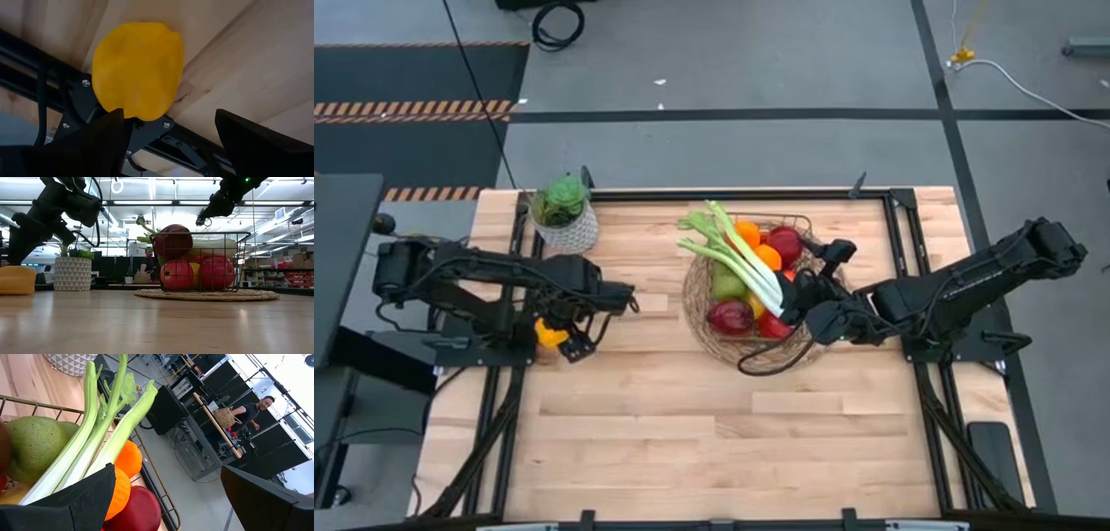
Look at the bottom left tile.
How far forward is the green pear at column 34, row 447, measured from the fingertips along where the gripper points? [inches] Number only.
1.8
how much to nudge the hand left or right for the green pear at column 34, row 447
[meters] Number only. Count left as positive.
0.129
